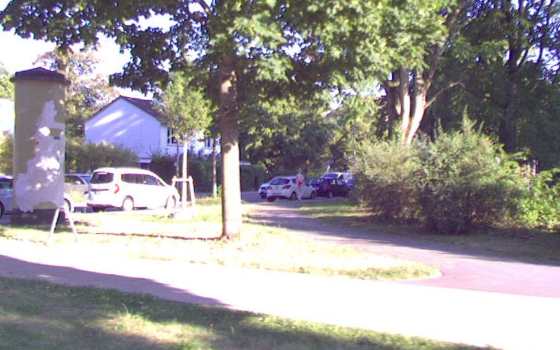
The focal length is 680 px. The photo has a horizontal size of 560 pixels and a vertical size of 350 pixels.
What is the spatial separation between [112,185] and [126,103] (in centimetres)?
3361

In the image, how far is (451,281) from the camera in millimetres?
9447

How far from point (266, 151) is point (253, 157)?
5.42 feet

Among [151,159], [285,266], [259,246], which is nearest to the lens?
[285,266]

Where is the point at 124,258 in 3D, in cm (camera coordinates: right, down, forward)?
(-266, 138, 1169)

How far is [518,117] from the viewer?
31.5 metres

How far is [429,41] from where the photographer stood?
10.5 metres

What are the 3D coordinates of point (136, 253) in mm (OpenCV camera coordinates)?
(-2605, 1375, 12355)

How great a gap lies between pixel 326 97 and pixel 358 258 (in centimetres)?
308

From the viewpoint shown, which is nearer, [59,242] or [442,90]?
[59,242]

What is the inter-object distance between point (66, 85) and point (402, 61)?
11.9 metres

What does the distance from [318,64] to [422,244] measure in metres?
4.39

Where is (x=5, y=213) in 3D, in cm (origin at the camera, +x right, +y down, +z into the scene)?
(-918, 126, 2272)

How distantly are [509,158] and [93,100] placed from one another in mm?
63984

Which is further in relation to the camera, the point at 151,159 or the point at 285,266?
the point at 151,159

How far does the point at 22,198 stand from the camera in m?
18.7

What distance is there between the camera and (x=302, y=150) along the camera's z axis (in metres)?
68.3

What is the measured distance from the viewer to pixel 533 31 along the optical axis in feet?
119

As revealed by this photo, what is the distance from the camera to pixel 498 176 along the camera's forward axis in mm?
14750

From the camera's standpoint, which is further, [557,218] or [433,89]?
[433,89]

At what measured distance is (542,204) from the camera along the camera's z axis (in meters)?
16.1

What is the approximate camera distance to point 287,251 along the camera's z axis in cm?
1231

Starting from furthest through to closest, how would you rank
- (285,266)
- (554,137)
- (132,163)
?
1. (132,163)
2. (554,137)
3. (285,266)
